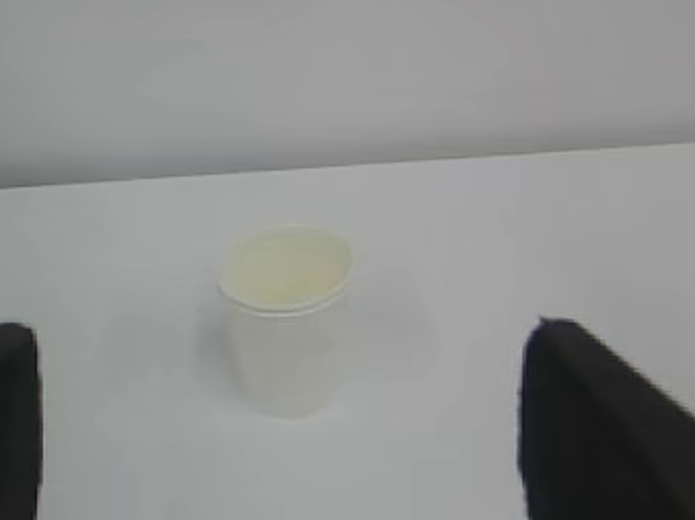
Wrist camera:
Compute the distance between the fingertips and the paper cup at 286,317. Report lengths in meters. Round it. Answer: 0.38 m
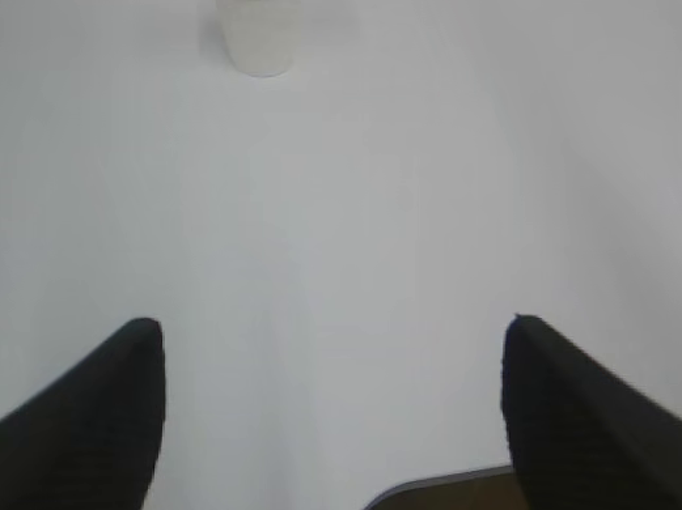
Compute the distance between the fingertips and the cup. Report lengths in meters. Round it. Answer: 0.39 m
